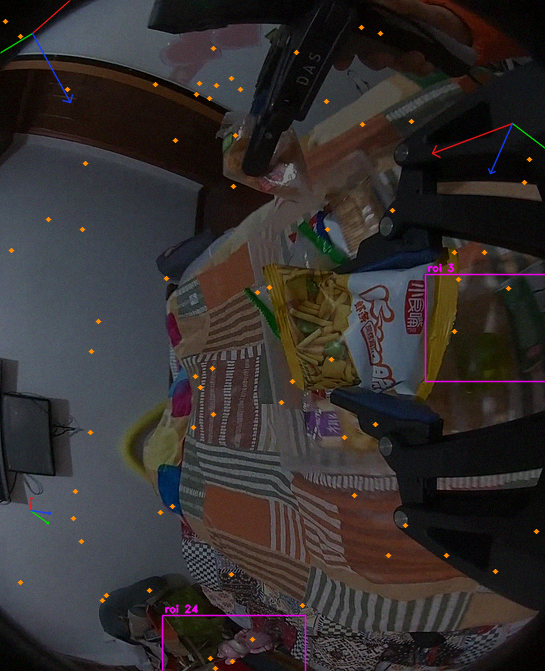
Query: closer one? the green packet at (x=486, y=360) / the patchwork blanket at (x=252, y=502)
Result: The green packet.
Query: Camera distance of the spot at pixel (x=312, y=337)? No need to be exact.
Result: Approx. 110 mm.
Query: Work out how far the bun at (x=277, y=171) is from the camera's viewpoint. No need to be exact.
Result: Approx. 156 mm.
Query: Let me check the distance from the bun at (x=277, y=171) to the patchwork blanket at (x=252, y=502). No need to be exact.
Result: Approx. 516 mm.
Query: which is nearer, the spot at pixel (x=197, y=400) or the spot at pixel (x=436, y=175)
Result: The spot at pixel (x=436, y=175).
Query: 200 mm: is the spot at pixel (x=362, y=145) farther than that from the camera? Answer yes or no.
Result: Yes.
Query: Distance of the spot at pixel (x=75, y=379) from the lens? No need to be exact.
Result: Approx. 1065 mm.
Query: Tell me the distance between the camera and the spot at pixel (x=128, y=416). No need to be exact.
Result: Approx. 1218 mm.
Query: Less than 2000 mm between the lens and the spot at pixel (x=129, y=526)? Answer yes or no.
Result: Yes.
